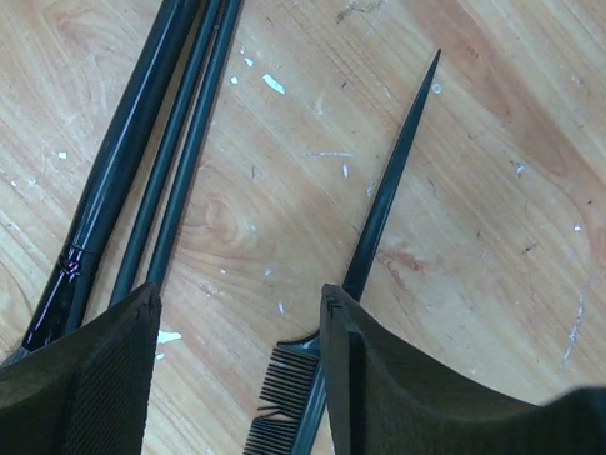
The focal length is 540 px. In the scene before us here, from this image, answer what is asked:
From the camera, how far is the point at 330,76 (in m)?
0.181

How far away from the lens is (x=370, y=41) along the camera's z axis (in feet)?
0.587

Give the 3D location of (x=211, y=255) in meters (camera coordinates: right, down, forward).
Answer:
(-0.033, 0.010, 0.193)

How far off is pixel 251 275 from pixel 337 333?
0.293 feet

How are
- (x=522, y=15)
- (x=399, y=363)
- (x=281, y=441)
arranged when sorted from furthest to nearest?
(x=281, y=441) → (x=522, y=15) → (x=399, y=363)

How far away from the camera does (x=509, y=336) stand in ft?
0.658

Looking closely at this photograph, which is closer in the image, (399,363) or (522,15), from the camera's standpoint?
(399,363)

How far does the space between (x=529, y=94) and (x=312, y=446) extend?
0.492 feet

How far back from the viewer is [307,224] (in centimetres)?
19.1

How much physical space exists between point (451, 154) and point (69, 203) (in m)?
0.136

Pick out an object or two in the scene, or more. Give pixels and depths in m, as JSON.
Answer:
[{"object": "thin black tail comb", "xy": [381, 199], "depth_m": 0.187}]

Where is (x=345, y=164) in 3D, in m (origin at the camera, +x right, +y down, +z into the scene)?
(0.014, -0.022, 0.187)

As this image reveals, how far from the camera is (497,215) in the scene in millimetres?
192

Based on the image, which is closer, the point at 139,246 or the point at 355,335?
the point at 355,335

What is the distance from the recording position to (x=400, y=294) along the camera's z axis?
0.197 metres

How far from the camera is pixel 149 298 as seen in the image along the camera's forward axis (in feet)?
0.415

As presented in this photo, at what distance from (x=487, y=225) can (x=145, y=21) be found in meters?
0.136

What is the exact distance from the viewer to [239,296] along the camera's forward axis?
19.6 cm
